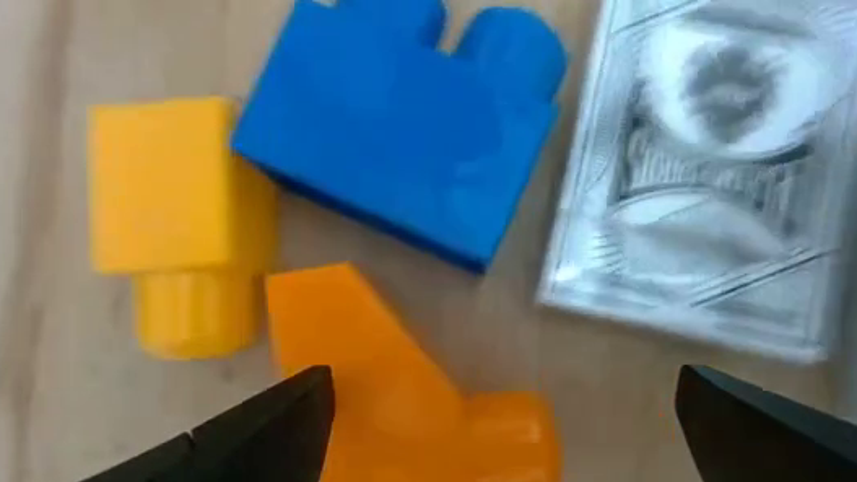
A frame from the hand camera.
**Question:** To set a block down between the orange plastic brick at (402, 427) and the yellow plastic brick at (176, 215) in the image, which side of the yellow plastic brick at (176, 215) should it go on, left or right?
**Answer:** Right

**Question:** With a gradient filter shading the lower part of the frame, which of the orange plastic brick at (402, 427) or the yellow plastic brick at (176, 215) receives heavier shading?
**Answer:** The orange plastic brick

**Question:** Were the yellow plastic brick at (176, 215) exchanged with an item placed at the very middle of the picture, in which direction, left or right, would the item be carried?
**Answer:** Left

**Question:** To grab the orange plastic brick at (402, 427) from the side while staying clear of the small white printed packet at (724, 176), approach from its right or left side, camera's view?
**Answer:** Left

